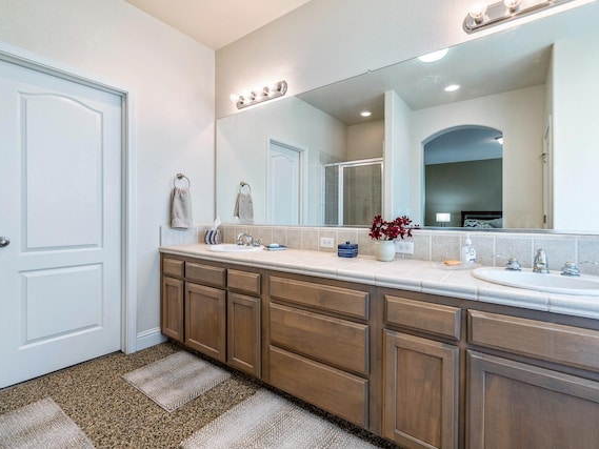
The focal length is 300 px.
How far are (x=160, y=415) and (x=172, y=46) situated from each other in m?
2.78

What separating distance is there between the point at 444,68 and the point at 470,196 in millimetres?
761

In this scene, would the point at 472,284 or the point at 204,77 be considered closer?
the point at 472,284

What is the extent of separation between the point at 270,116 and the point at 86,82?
1327 mm

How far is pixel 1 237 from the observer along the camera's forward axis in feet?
6.21

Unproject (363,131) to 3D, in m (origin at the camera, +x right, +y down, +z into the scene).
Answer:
(0.45, -0.65, 2.06)

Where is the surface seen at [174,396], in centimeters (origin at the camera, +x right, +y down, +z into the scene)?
(-74, 103, 182)

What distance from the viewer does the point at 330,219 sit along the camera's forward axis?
2247 mm

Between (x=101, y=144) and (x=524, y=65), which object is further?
(x=101, y=144)

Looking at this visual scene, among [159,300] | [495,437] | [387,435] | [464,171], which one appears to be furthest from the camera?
[159,300]

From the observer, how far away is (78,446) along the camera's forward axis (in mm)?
1451

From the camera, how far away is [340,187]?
7.21ft

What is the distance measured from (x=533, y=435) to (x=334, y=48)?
2.36m

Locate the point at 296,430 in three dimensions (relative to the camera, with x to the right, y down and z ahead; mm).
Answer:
(-12, 1048, 1514)

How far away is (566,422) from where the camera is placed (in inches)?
36.1

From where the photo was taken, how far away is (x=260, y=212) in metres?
2.72

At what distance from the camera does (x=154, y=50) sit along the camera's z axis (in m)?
2.52

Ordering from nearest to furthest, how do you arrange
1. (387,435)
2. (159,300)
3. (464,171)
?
(387,435), (464,171), (159,300)

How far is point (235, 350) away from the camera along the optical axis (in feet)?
6.30

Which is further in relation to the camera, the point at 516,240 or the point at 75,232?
the point at 75,232

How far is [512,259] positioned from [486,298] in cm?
49

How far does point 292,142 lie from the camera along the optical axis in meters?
2.52

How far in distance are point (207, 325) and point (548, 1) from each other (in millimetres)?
2654
